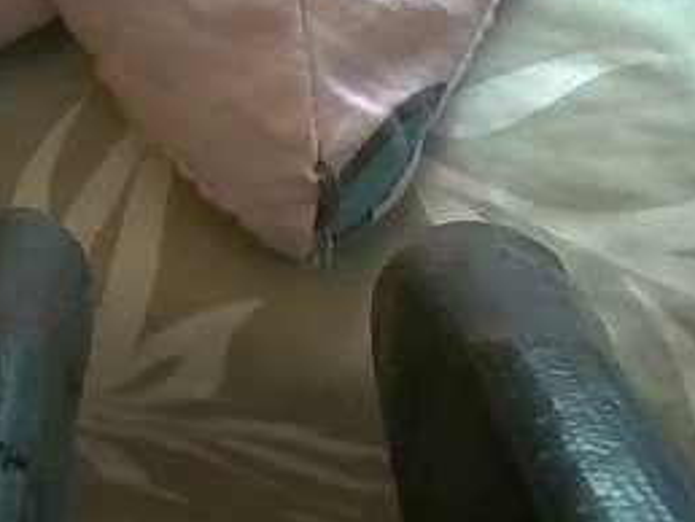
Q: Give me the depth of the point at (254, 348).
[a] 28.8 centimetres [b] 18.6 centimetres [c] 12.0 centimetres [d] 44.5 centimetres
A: [b] 18.6 centimetres
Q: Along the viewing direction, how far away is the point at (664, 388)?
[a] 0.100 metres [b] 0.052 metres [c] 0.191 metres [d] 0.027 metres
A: [c] 0.191 metres
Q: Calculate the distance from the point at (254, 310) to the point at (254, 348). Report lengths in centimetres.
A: 0.7 centimetres
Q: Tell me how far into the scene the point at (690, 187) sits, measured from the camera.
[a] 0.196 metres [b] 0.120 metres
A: [a] 0.196 metres
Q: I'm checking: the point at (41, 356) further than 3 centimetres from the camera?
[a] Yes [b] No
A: [a] Yes
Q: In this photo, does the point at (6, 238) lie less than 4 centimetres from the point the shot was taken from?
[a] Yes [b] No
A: [b] No
